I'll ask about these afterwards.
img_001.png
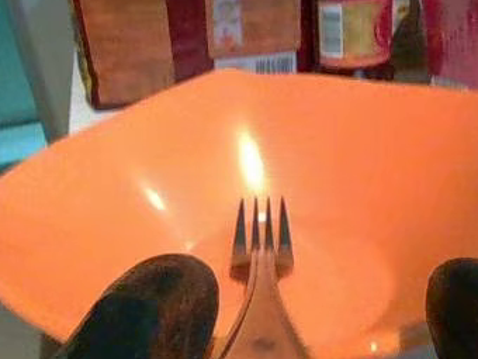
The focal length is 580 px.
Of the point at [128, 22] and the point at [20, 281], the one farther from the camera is the point at [128, 22].
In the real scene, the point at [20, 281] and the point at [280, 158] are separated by 13.1 cm, point to point.
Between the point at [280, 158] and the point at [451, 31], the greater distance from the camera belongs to the point at [451, 31].
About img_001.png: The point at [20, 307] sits 14.3 cm from the camera.
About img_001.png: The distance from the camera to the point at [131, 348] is 6.9 cm.
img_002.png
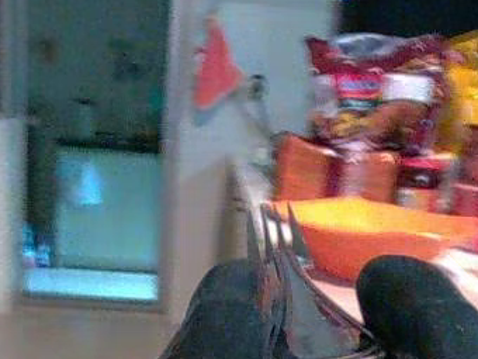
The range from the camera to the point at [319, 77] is 78.3 cm.
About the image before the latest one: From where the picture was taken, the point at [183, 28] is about 42.0 cm away.
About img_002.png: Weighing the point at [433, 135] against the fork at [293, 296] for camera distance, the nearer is the fork at [293, 296].
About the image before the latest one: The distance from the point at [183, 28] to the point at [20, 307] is 31.0 cm.
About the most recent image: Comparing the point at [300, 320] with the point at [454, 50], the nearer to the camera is the point at [300, 320].
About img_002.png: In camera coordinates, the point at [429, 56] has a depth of 78.2 cm.
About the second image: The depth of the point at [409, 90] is 76.5 cm.
